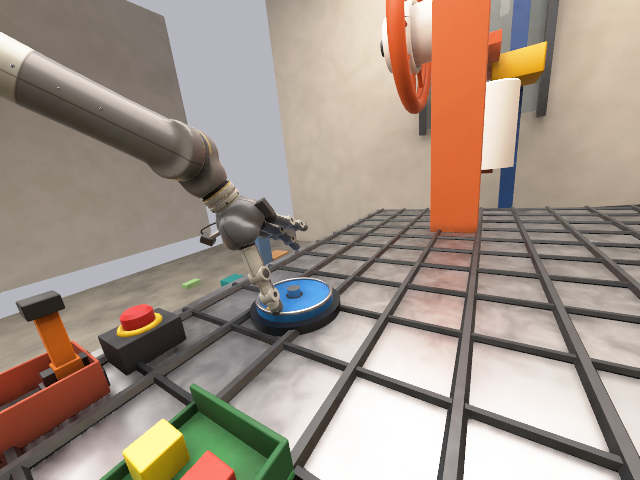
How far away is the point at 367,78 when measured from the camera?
2.924m

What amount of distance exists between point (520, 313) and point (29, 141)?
17.097ft

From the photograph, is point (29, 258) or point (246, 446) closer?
point (246, 446)

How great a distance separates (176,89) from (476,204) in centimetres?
577.5

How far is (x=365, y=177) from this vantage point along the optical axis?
3.256 metres

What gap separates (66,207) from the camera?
11.929 ft

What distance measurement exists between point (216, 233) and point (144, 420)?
29.3 centimetres

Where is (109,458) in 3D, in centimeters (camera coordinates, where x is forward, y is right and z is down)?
(27.8, -22.9, 23.8)

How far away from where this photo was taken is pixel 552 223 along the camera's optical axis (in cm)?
95.6

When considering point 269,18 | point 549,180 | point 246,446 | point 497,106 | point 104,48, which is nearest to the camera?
point 246,446

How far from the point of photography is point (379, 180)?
3.172 m

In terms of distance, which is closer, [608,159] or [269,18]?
[608,159]

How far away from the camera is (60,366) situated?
0.348 metres

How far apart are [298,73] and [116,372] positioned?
3799mm

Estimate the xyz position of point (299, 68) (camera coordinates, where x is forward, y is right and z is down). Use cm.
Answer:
(332.7, -26.7, -223.7)

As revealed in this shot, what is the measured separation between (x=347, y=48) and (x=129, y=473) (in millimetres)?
3677

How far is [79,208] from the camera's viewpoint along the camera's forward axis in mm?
3753

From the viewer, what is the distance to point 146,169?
446.6 centimetres

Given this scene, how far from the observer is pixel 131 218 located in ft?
14.156

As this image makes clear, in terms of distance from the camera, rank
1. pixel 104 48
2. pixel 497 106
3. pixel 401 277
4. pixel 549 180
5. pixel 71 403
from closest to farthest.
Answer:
pixel 71 403
pixel 401 277
pixel 497 106
pixel 549 180
pixel 104 48

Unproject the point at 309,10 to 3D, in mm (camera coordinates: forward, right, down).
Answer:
(3060, -126, -2753)

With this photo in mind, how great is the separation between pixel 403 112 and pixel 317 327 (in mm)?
2983

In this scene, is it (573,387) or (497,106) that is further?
(497,106)
